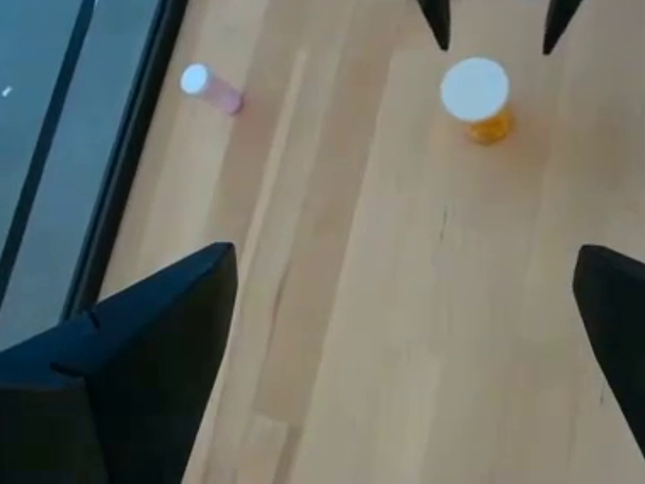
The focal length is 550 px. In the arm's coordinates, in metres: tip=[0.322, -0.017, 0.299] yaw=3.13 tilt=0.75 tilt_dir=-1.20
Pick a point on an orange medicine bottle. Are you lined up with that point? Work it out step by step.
Orange medicine bottle: pixel (475, 99)
Going straight down, the gripper lands at: (514, 348)
Offset right in the image ≈ -0.006 m
Offset up in the image ≈ 0.157 m
Image right, in the arm's axes = (cos(yaw), sin(yaw)) = (cos(3.13), sin(3.13)) = (-1.000, 0.012)
Image up, in the arm's axes = (-sin(yaw), cos(yaw)) = (-0.012, -1.000)
Move = offset right · image right + offset up · image up = -0.006 · (-1.000, 0.012) + 0.157 · (-0.012, -1.000) = (0.004, -0.157) m
Goal = tip + move = (0.322, -0.017) + (0.004, -0.157) = (0.326, -0.174) m
Length of the move = √(0.004² + (-0.157)²) = 0.157 m
Lined up (within 0.02 m)? 0.157 ≥ 0.02, so no
